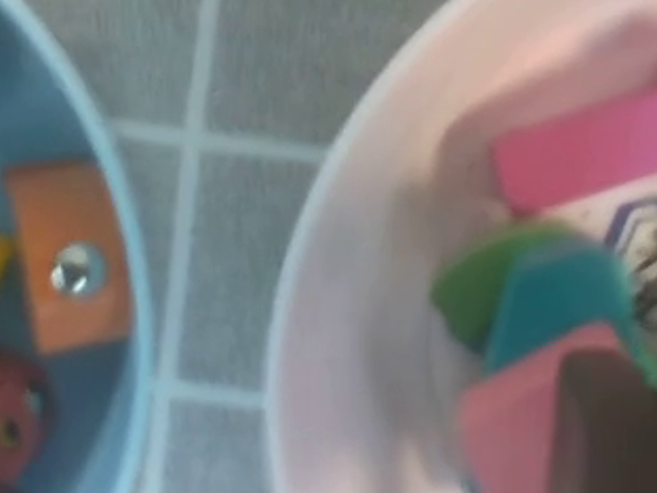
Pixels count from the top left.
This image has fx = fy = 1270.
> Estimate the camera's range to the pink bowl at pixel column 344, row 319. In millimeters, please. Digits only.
169
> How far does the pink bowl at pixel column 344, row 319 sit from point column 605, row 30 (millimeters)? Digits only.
54
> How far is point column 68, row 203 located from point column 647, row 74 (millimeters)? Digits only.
82
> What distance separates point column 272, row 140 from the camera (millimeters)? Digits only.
186
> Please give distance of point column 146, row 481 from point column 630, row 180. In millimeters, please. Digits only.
87
